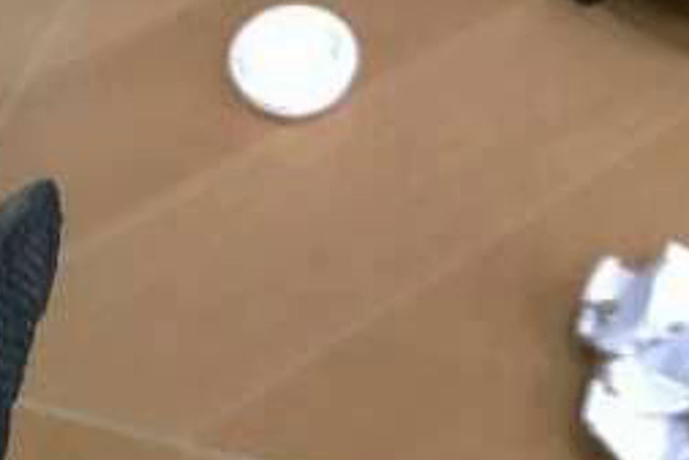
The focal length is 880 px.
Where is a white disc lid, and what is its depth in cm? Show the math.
Location: (295, 55)
Opposite edges: (238, 88), (353, 31)
Span in the image = √((353 - 238)² + (88 - 31)²) = 128 px
Physical span ≈ 9.5 cm
Distance = focal length × physical span / span in the image = 880 × 9.5 / 128 = 65.3 cm
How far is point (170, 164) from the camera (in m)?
0.624
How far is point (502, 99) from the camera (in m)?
0.661
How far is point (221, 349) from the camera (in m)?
0.539
